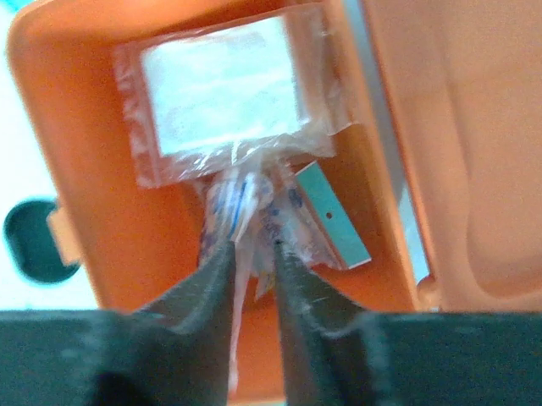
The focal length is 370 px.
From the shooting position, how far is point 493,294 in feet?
0.572

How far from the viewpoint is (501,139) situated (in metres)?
0.171

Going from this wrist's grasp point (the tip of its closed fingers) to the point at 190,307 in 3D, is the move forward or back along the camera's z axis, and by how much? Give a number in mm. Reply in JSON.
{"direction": "back", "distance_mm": 71}

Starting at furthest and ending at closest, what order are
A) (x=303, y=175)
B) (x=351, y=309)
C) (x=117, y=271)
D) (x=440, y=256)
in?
(x=303, y=175) > (x=117, y=271) > (x=440, y=256) > (x=351, y=309)

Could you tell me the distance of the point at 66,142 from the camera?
186 mm

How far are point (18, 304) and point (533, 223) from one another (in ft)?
1.408

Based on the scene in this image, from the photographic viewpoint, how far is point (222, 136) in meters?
0.221

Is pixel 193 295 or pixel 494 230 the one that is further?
pixel 494 230

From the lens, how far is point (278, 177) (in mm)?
257

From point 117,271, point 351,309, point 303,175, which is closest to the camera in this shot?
point 351,309

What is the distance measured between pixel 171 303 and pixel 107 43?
19.2 centimetres

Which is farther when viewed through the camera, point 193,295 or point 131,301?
point 131,301

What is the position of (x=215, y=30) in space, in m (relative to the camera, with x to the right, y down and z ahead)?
(-0.033, -0.102, 0.213)

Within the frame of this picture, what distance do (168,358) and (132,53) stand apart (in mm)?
219

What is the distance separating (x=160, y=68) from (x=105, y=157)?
0.209 ft

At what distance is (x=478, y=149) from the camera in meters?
0.168

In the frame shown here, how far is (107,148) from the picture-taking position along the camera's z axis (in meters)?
0.213

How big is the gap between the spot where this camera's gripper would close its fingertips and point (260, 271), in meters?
0.131

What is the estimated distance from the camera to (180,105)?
0.221 metres

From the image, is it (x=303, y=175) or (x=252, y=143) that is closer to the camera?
(x=252, y=143)

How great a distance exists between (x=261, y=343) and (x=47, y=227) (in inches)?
5.71

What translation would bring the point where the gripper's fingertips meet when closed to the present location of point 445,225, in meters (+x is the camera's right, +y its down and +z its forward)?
(0.082, -0.008, 0.011)

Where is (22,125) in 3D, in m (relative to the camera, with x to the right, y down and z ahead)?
(-0.223, -0.069, 0.314)

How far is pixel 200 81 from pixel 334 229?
0.440 feet

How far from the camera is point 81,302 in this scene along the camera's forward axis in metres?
0.339

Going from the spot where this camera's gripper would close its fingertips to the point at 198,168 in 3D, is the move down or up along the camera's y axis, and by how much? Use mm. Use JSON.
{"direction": "up", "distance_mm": 39}

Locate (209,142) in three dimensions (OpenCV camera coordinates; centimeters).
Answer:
(-3.8, -3.7, 22.2)
